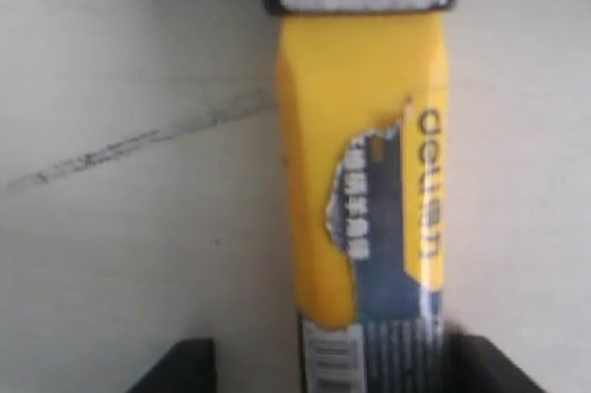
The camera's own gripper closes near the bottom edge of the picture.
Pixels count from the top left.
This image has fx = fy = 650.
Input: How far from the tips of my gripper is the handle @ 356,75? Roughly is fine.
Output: ~6 cm
